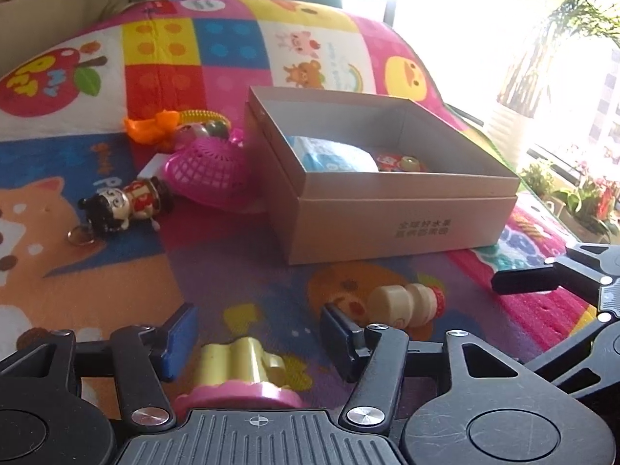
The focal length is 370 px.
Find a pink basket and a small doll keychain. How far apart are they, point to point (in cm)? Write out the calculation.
Pink basket: pixel (208, 171), depth ≈ 27.6 cm
Small doll keychain: pixel (110, 209), depth ≈ 23.5 cm
Offset in the image plane ≈ 6.9 cm
Depth offset = 27.6 − 23.5 = 4.1 cm
Total distance = √(offset in the image plane² + depth offset²) = √(6.9² + 4.1²) = 8.0 cm
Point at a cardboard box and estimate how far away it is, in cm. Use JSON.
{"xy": [325, 215], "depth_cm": 22.0}
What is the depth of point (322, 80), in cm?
51.2
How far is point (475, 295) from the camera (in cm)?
22.7
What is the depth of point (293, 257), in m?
0.23
